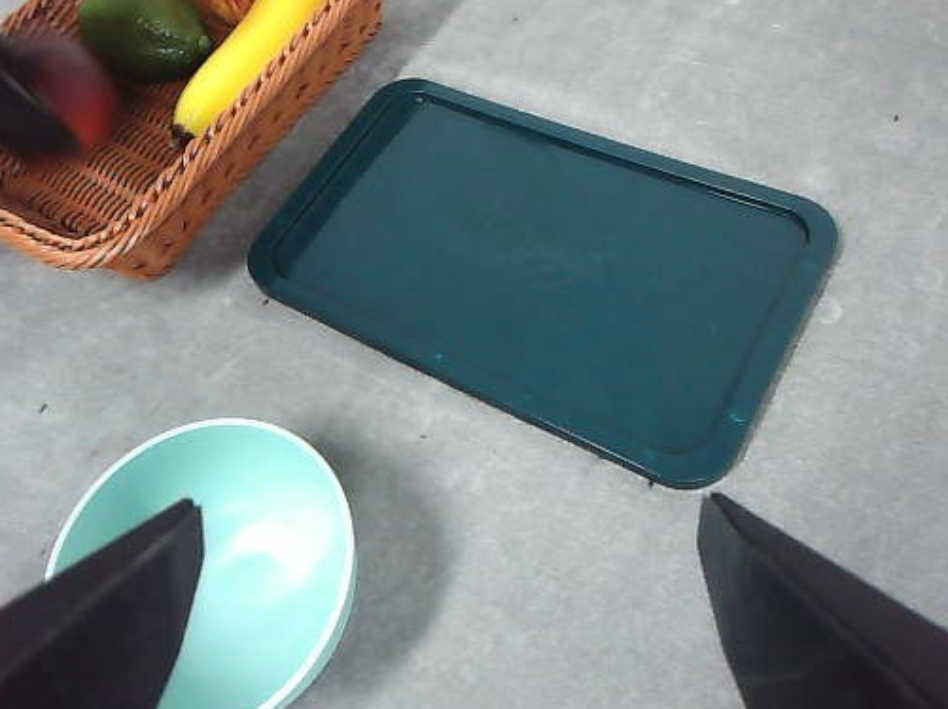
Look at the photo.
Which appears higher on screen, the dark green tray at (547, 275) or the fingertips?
The dark green tray at (547, 275)

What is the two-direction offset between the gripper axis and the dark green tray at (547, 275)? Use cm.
Right by 4.8 cm and down by 5.9 cm

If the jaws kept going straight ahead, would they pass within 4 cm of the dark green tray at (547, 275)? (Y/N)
N

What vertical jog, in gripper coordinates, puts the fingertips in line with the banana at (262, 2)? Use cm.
Up by 6.5 cm

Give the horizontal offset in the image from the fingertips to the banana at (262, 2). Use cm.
Left by 10.6 cm

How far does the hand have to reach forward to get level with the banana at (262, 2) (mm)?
Roughly 412 mm

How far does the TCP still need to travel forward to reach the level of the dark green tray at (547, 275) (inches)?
Roughly 11.7 in

